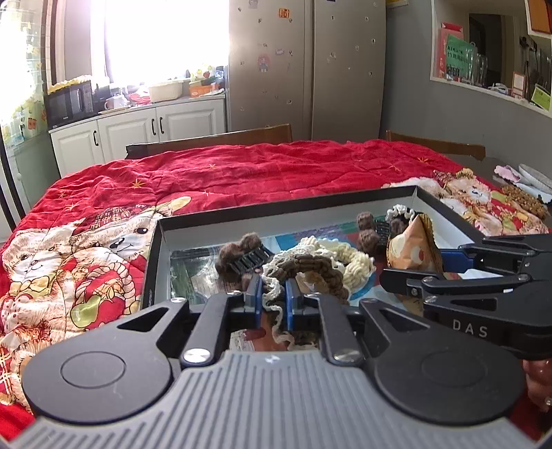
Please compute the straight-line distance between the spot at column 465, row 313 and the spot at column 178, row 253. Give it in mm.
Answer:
About 232 millimeters apart.
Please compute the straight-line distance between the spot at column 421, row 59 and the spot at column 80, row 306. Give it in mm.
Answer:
About 1599 millimeters apart.
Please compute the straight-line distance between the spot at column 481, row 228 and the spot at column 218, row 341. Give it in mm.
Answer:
About 369 millimeters apart.
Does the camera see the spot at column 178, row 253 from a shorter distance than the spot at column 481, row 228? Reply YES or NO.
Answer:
YES
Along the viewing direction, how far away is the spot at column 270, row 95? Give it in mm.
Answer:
1233 millimeters from the camera.
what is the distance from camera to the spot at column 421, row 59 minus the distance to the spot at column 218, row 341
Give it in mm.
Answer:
Just about 954 millimeters.
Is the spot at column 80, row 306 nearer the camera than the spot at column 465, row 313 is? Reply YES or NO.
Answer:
NO
